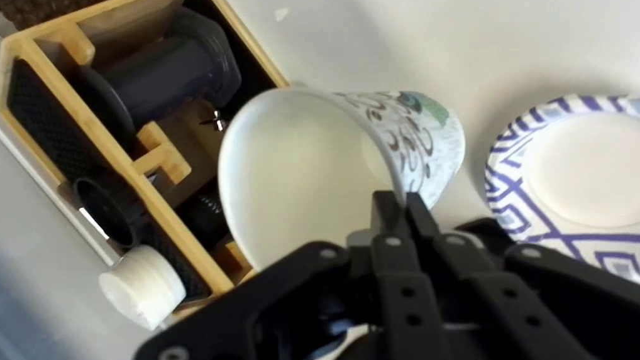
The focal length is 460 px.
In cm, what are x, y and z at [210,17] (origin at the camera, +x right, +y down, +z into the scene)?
(-11.1, -16.4, 46.3)

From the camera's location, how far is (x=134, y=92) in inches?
15.40

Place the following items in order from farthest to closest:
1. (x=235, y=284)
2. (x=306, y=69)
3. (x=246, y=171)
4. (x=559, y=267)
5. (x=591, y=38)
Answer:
(x=306, y=69), (x=235, y=284), (x=591, y=38), (x=246, y=171), (x=559, y=267)

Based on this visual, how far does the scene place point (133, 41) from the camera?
475 millimetres

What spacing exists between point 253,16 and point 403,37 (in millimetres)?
159

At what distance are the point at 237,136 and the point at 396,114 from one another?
68 millimetres

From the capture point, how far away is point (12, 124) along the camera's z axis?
41.1 cm

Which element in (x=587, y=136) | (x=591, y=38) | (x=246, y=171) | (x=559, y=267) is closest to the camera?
(x=559, y=267)

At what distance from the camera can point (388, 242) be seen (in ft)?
0.422

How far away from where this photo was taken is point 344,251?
123 millimetres

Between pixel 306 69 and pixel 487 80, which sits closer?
pixel 487 80

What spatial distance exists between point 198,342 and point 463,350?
5.2cm

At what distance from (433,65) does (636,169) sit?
0.530 feet

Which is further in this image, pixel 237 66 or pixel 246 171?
pixel 237 66

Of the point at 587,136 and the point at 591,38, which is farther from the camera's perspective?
the point at 587,136

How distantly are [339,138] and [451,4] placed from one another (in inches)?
7.46

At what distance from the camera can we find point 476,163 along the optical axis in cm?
39.6

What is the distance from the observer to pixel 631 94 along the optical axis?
0.304 meters

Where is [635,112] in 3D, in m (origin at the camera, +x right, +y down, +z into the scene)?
(0.187, -0.040, 0.278)

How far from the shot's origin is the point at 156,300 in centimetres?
36.8

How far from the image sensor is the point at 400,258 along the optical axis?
0.122m

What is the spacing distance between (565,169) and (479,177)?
6.9 cm

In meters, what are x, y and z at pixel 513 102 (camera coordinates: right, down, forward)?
(0.146, -0.058, 0.351)
